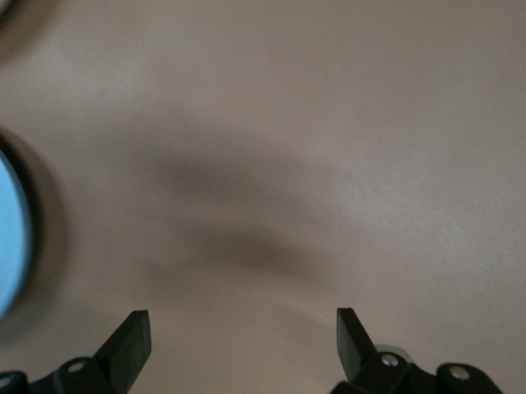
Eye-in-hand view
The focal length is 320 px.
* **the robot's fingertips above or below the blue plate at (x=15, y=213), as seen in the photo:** below
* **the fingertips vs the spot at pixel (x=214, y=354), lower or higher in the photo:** higher
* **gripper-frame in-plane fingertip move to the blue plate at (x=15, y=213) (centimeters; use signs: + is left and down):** 18.7, -3.7
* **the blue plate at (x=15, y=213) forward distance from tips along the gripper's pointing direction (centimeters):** 9.4
